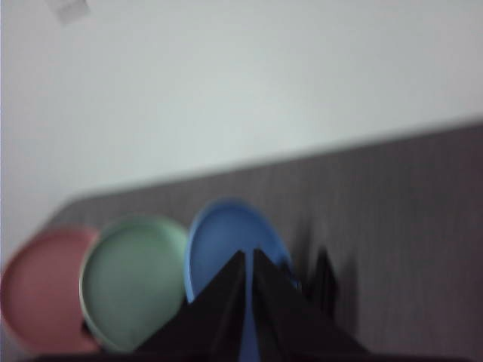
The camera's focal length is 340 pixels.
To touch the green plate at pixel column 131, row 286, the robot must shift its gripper 15.3 centimeters left, 22.2 centimeters down and 26.4 centimeters forward.
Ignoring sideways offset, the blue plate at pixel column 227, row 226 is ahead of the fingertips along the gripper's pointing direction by 26.6 centimeters.
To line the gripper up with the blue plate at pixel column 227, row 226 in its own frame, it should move 2.5 centimeters left and 13.4 centimeters down.
